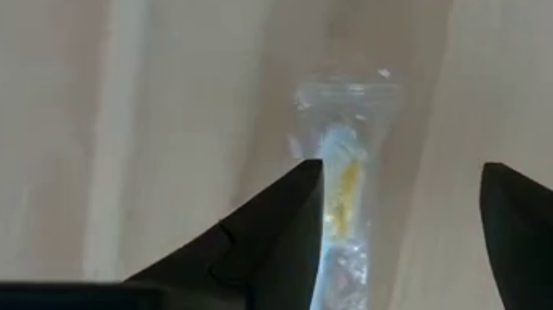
Left of the end effector or right of it, where's the wrapped brush at (x=341, y=198)?
A. left
B. right
A
Estimate how far from the lens the wrapped brush at (x=341, y=198) is.
A. 0.153 m
B. 0.234 m
A
Which vertical adjustment, up or down in the camera picture, aims the jaws straight at the wrapped brush at (x=341, y=198)?
A. up
B. down
B
